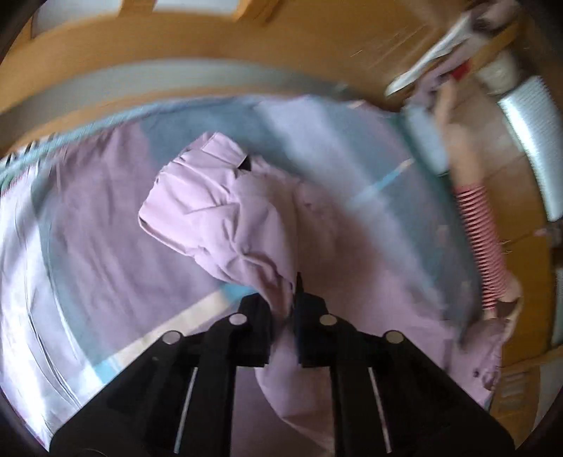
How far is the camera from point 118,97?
0.16 m

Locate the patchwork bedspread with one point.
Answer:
[88, 218]

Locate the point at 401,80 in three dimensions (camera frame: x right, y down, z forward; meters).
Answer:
(0.312, -0.375, 0.405)

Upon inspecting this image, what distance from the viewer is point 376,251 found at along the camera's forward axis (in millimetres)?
248

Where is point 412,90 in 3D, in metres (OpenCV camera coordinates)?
(0.411, -0.422, 0.491)

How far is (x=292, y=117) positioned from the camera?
275 millimetres

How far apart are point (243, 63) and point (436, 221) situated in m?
0.52

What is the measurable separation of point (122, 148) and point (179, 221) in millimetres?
102

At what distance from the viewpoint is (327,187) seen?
0.25 metres

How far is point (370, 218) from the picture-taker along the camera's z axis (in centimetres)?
27.0

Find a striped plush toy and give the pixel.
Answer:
(482, 239)

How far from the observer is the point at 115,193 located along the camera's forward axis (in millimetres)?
130

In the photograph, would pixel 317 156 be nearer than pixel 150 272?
No

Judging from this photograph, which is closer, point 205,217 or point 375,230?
point 205,217

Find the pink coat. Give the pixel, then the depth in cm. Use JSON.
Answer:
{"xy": [229, 211], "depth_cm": 11.4}

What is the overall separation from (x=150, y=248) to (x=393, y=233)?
0.30m

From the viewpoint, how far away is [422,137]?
52.9cm

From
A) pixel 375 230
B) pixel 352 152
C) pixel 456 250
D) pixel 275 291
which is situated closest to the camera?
pixel 275 291

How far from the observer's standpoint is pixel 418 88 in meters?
0.47

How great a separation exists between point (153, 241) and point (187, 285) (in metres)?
0.04
